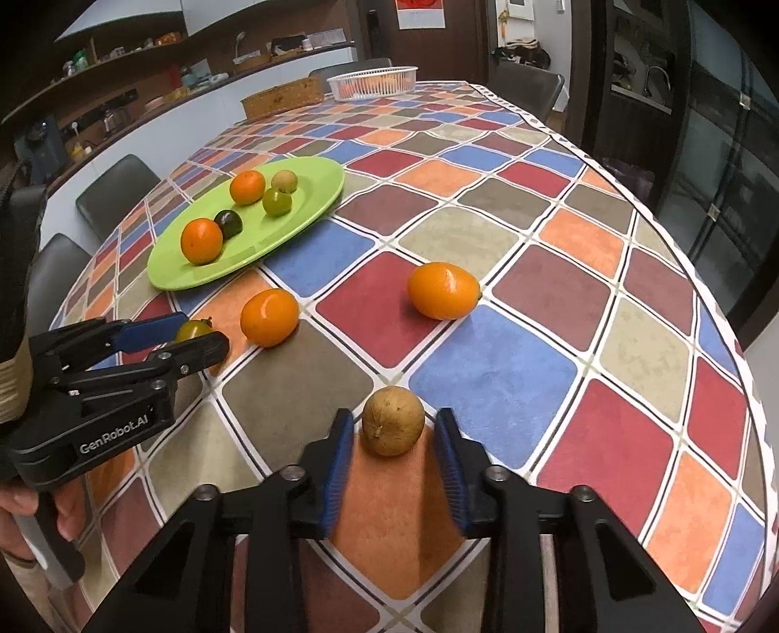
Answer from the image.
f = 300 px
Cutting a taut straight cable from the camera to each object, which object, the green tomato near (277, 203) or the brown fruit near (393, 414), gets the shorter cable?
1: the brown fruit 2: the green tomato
1
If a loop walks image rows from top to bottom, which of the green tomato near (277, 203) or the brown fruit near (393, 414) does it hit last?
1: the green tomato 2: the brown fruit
2
